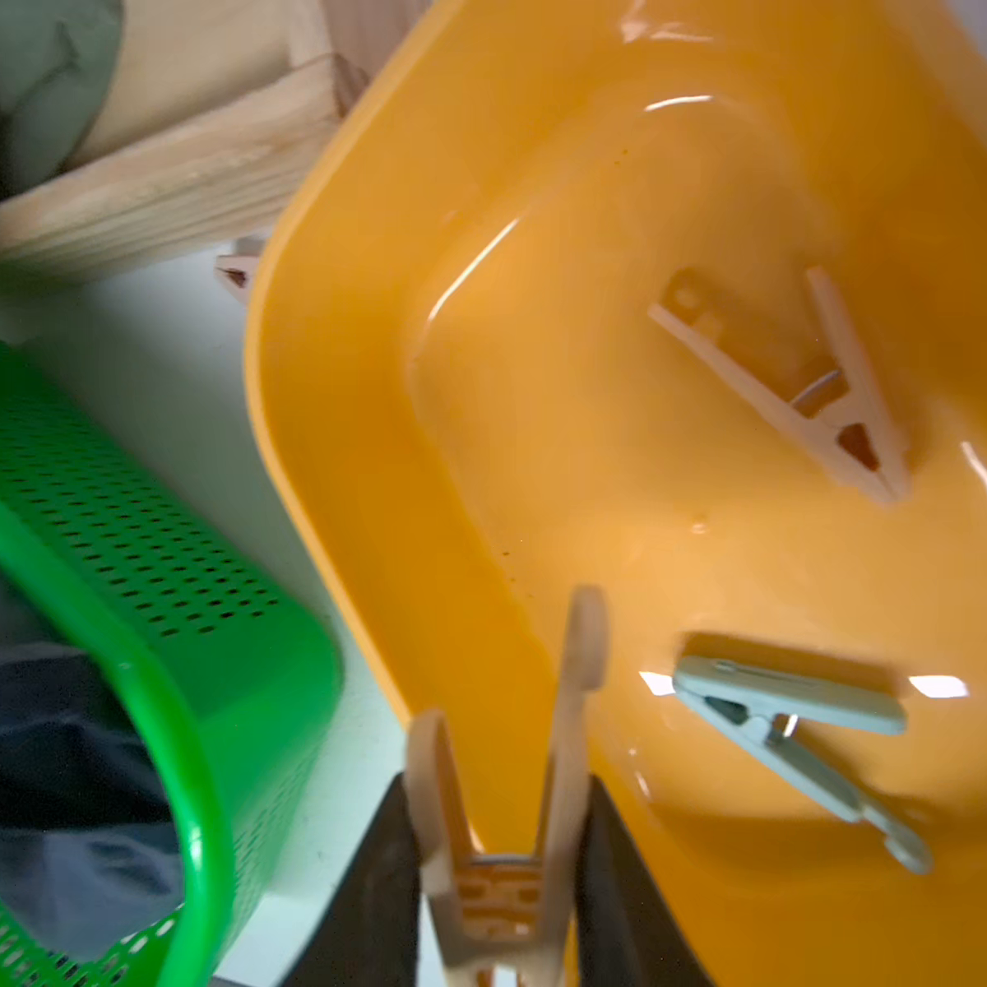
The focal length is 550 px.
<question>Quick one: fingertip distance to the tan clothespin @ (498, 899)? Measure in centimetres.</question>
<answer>1.9cm.</answer>
